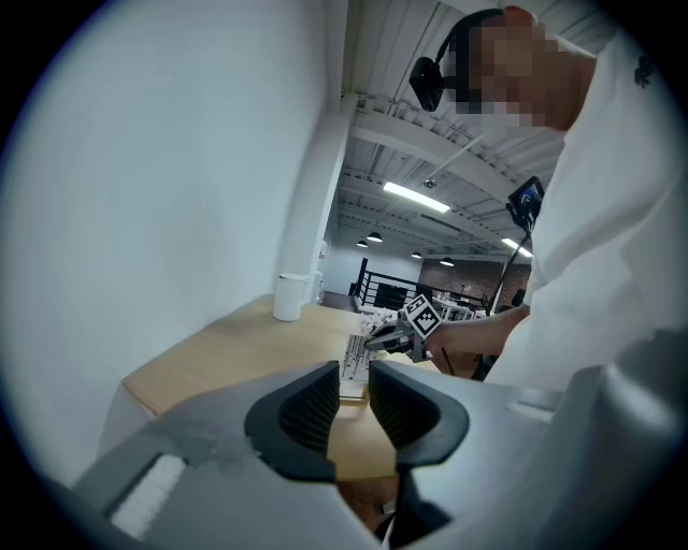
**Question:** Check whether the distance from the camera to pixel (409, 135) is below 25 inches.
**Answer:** no

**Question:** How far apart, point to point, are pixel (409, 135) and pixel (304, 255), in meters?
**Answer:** 1.895 meters

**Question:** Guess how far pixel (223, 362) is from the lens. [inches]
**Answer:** 15.0 inches

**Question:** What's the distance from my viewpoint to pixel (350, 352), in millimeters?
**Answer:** 390 millimeters

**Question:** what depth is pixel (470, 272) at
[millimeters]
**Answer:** 3921 millimeters

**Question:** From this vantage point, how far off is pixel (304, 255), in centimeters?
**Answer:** 141.1 centimeters

